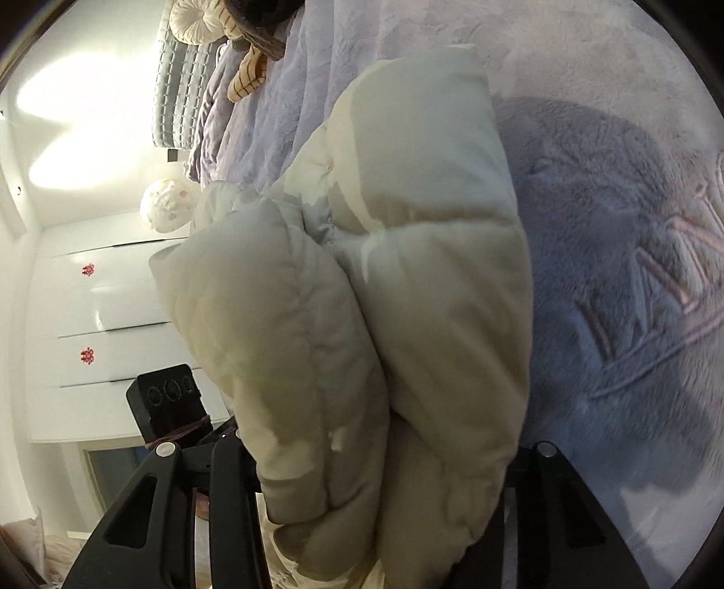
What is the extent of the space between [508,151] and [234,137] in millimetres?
844

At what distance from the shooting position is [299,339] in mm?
62

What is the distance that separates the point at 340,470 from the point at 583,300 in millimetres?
94

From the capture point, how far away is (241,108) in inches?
22.36

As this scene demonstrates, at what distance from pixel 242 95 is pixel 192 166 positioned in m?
1.06

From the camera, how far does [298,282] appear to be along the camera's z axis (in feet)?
0.21

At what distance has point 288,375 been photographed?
6.1 cm

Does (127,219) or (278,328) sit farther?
(127,219)

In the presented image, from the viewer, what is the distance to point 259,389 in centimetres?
5.9

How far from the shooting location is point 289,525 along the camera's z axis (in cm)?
6.0

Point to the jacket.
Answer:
(407, 281)

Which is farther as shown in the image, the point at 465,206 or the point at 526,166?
the point at 526,166

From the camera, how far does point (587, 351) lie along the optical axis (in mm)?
72

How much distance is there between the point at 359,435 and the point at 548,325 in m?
0.08

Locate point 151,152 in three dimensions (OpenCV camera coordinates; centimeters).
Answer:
(-155.9, -118.8, 144.4)

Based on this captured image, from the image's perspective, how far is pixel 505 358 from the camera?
0.06 metres

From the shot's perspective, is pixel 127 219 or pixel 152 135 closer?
pixel 152 135

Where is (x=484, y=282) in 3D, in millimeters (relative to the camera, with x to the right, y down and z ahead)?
(27, -5, 55)
